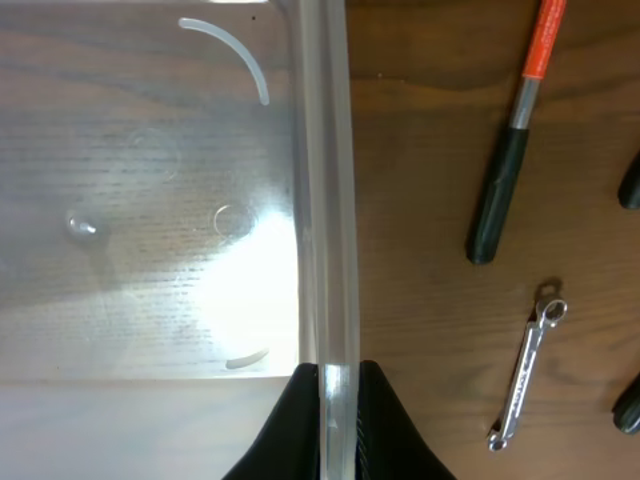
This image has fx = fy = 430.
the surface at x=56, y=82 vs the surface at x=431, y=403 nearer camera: the surface at x=56, y=82
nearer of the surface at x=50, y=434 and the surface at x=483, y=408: the surface at x=50, y=434
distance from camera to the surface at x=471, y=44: 199 mm
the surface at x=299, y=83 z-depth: 195 mm
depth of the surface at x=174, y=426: 294 mm
